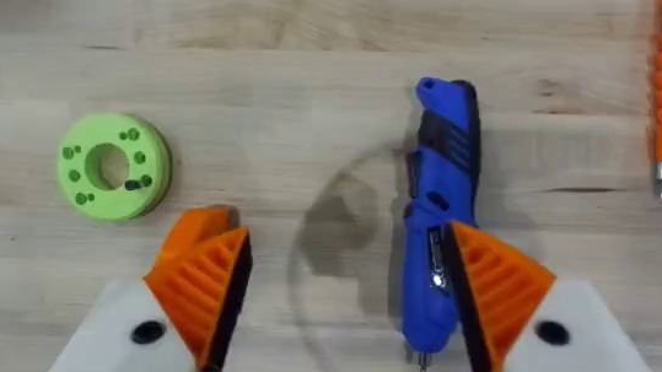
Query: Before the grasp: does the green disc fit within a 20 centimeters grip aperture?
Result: Yes.
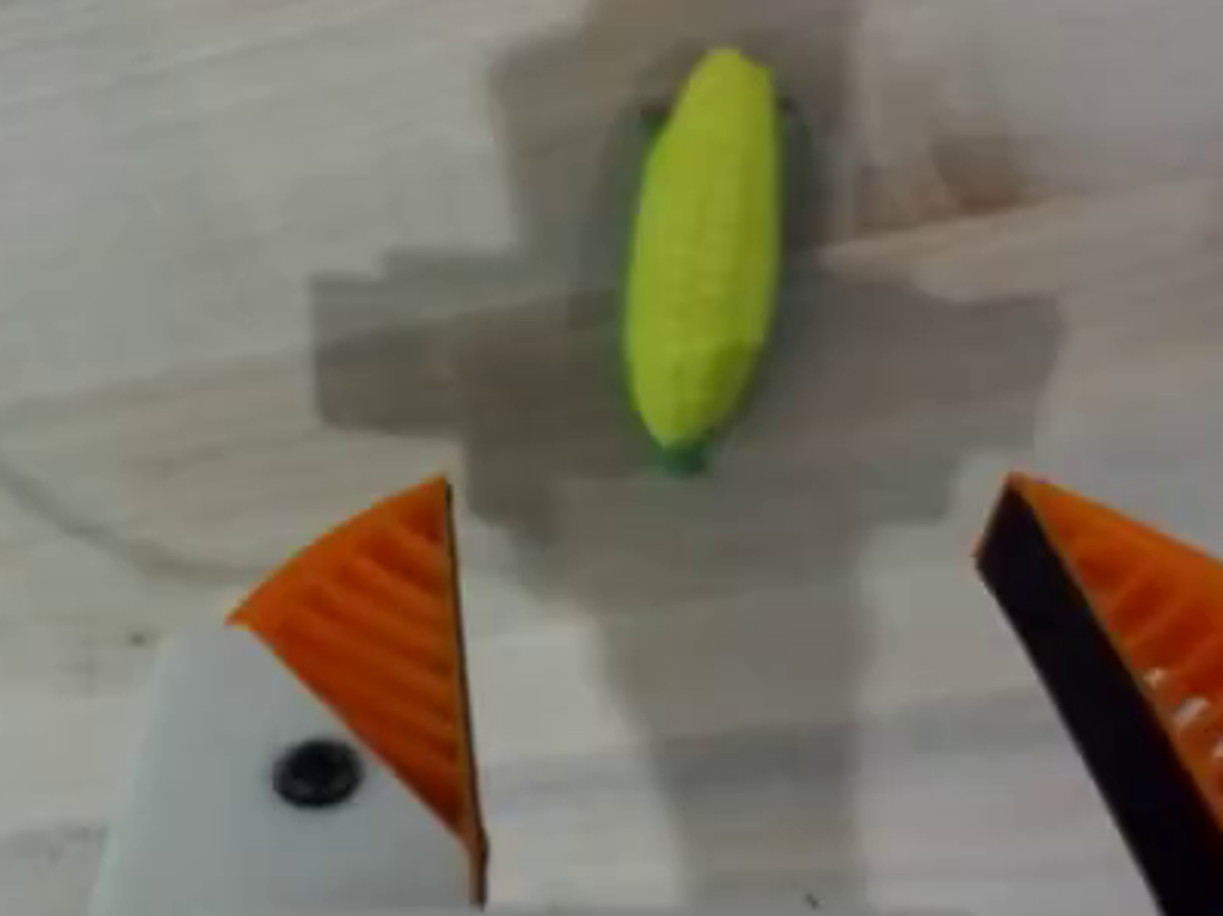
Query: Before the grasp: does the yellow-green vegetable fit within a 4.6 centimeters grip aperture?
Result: Yes.
